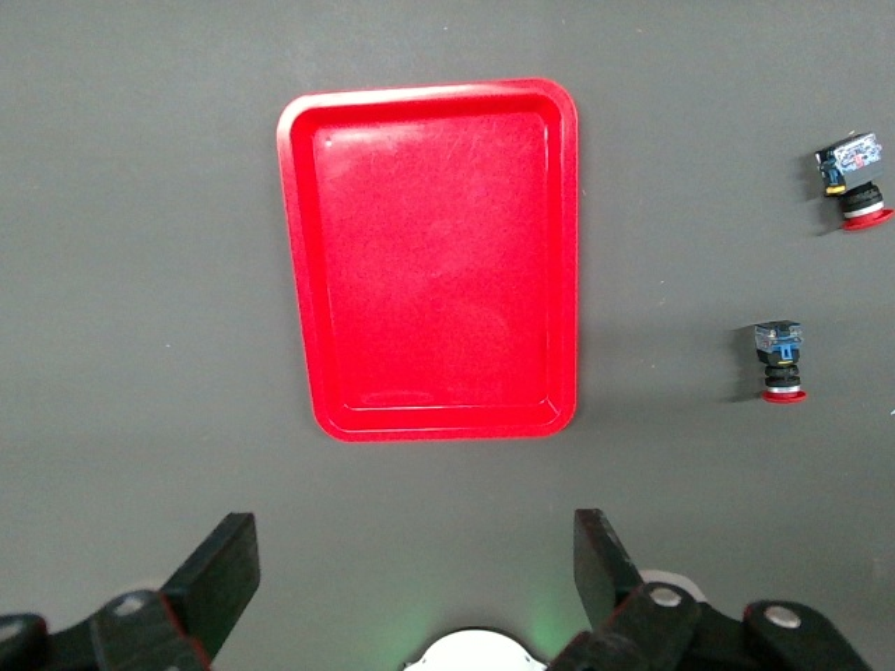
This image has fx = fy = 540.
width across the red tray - 10.5 in.
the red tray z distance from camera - 20.8 in.
